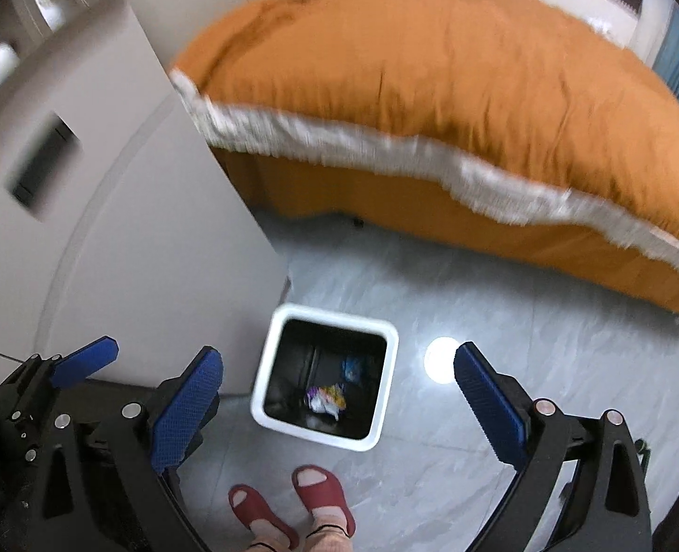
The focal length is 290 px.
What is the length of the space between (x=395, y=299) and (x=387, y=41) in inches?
24.42

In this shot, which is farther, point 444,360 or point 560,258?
point 444,360

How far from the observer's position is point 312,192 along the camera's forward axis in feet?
2.073

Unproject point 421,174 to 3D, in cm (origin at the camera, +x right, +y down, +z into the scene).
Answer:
(14.1, -17.5, 46.0)

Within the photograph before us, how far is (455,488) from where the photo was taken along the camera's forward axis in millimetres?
547

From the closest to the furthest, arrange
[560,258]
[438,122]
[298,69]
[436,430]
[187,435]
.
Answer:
[187,435]
[438,122]
[298,69]
[560,258]
[436,430]

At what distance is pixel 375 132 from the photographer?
41.0 cm

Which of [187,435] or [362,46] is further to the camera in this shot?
[362,46]

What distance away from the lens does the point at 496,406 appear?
74mm

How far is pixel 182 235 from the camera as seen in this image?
0.331 m

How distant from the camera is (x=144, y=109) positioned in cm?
20.9

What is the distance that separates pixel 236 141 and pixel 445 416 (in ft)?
2.559

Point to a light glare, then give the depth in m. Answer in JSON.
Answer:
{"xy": [440, 361], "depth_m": 0.685}

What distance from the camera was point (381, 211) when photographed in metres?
0.628

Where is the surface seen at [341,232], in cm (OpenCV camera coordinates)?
(0.6, -13.0, 85.6)

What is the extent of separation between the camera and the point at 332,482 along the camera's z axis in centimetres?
57.9

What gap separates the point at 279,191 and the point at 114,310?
1.593ft

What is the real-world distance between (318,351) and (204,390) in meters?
0.588
